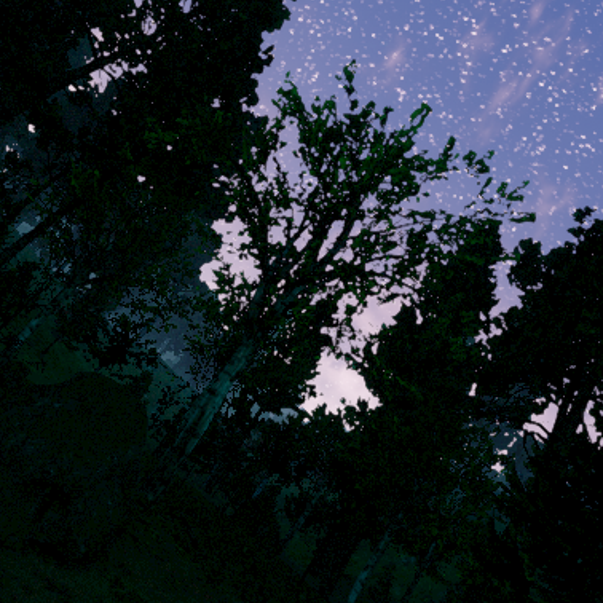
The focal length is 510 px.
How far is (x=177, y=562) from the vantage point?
18.6 m

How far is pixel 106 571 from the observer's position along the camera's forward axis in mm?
15826

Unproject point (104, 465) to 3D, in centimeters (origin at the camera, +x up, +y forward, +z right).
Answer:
(-535, 1728, -659)

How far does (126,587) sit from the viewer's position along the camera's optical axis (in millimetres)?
15858

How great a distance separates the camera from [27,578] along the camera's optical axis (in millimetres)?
13042

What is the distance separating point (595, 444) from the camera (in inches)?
738

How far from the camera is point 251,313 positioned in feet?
79.4

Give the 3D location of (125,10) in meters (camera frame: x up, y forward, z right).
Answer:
(22.33, 36.92, -13.49)

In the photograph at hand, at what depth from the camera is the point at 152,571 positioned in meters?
17.5

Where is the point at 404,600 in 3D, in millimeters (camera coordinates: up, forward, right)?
(-13460, 24548, 4632)

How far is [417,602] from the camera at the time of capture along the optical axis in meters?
55.0

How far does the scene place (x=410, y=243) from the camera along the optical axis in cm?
2884
